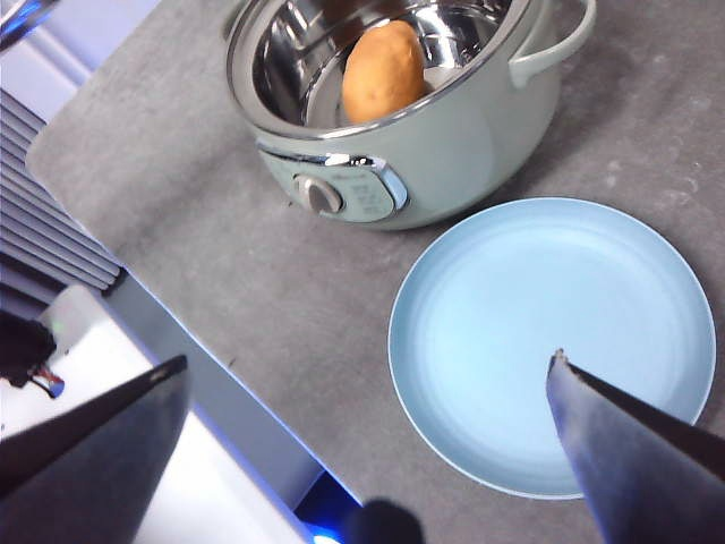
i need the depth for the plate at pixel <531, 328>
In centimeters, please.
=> 35.2
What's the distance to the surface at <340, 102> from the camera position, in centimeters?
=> 46.2
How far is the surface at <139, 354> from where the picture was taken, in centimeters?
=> 48.4
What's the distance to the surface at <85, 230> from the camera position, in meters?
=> 0.595
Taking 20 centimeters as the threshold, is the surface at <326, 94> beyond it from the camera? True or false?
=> True.
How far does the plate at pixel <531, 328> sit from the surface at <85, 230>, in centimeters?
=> 51.1
